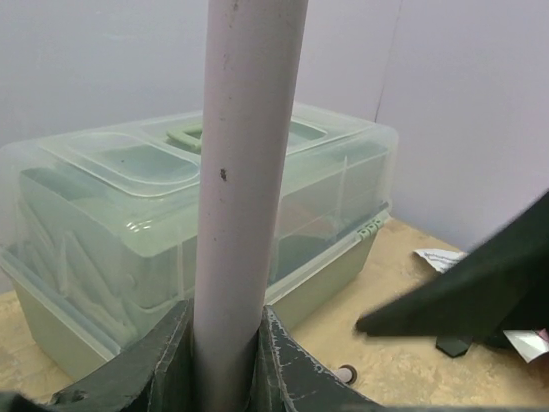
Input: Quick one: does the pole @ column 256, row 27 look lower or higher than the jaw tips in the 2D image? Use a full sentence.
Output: In the 2D image, the pole @ column 256, row 27 appears higher than the jaw tips.
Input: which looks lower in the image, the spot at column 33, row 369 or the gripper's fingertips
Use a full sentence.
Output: The spot at column 33, row 369 is lower in the image.
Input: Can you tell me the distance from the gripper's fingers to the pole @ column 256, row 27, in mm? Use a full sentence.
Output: Distance from the claw tips to the pole @ column 256, row 27 is estimated at 97 millimeters.
